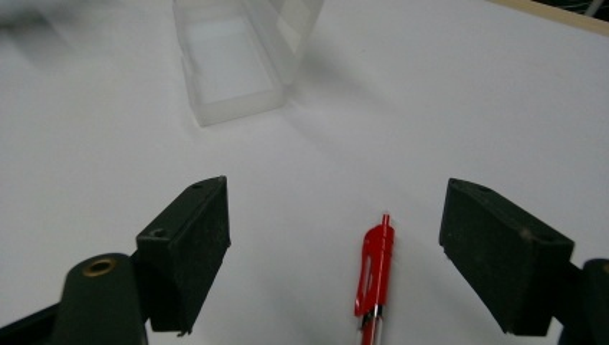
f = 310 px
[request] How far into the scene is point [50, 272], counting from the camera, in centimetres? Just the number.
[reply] 17.4
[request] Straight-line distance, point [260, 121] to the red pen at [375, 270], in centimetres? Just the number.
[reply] 14.3
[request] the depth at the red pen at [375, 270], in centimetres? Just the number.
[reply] 15.9
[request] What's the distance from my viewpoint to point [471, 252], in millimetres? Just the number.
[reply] 84
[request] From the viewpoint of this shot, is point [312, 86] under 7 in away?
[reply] No.
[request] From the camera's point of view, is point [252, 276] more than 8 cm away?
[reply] Yes.
